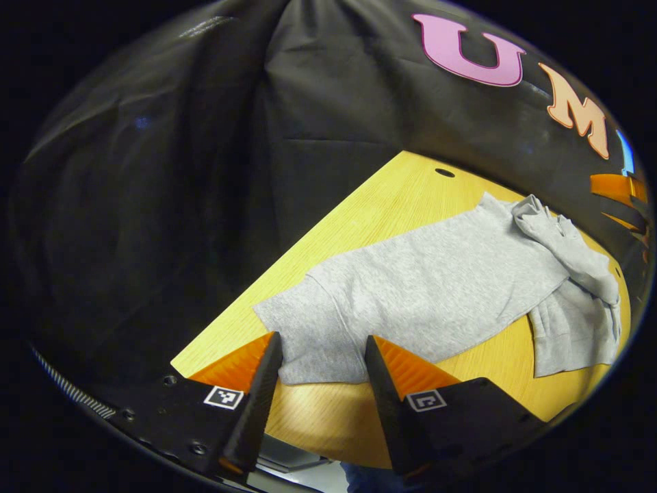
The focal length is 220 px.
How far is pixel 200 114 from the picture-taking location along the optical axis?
11.07 inches

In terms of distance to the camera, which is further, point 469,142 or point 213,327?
point 469,142

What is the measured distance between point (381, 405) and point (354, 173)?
0.630 metres

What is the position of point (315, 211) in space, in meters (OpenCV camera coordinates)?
(-0.041, -0.132, 0.709)

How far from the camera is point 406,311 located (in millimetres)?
168

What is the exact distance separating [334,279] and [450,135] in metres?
0.565

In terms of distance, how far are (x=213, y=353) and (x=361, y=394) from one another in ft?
0.367

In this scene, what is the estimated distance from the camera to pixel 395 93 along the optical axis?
1.408 ft

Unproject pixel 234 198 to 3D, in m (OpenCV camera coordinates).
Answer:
(-0.231, -0.136, 0.492)

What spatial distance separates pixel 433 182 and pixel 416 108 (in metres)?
0.282

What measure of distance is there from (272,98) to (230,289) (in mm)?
623

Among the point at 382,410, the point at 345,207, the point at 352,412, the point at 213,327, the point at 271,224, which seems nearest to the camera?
the point at 382,410

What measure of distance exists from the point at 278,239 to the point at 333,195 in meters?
0.275

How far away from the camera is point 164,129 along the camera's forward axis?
0.227 meters

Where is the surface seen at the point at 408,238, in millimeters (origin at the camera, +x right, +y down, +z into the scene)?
(93, -11, 243)

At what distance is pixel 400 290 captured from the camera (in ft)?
0.609

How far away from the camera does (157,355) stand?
1.064ft

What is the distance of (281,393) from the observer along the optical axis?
114 millimetres

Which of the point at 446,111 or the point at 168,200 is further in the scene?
the point at 446,111

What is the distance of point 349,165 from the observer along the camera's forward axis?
595mm

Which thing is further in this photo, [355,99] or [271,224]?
[271,224]

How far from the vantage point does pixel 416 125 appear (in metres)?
0.485

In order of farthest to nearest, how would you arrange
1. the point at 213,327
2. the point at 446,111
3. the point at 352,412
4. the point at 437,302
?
the point at 446,111 > the point at 437,302 > the point at 213,327 > the point at 352,412
